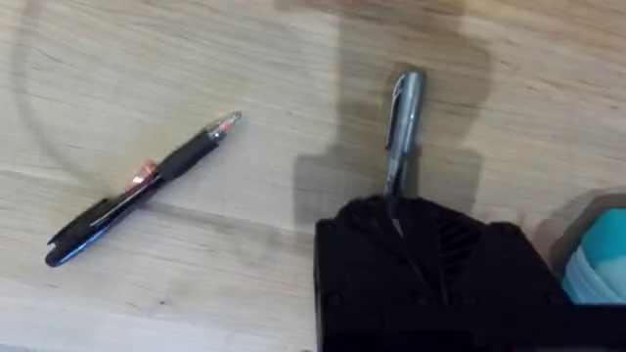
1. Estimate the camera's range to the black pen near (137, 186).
It's about 19.0 cm away.
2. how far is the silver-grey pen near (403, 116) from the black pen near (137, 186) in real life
Somewhere around 14.4 cm.
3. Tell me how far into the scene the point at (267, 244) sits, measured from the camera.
Roughly 21.8 cm from the viewpoint.
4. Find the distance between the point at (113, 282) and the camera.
The camera is 22.5 cm from the point at (113, 282).
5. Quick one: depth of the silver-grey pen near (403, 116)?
Estimated at 17.8 cm.
